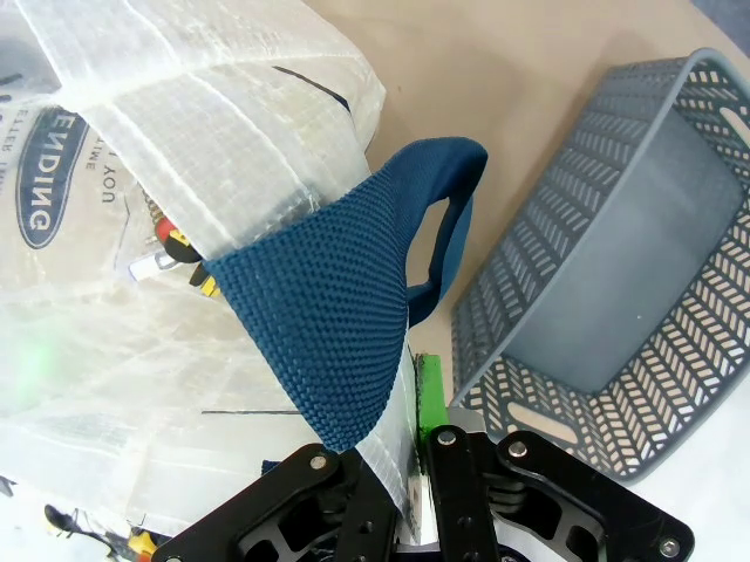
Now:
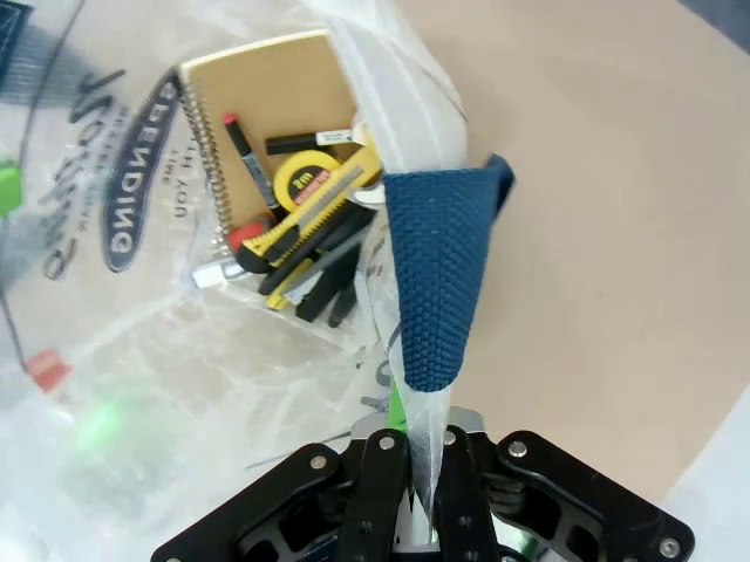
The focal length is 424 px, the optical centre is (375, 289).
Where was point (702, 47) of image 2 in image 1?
[682, 23]
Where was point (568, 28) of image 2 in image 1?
out of view
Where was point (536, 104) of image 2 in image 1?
[475, 58]
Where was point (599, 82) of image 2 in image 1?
[553, 42]
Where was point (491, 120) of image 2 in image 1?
[422, 70]
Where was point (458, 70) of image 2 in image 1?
[391, 15]
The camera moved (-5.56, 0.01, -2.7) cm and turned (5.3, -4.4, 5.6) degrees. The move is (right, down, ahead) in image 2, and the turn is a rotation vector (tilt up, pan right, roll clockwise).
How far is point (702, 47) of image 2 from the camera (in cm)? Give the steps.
Same point in image 1: (682, 23)
Lens distortion: too large to triangulate
Depth by eye ≈ 27.9 cm
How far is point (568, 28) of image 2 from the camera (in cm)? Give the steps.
Same point in image 1: out of view, so can't triangulate
Depth by eye ≈ 29.6 cm
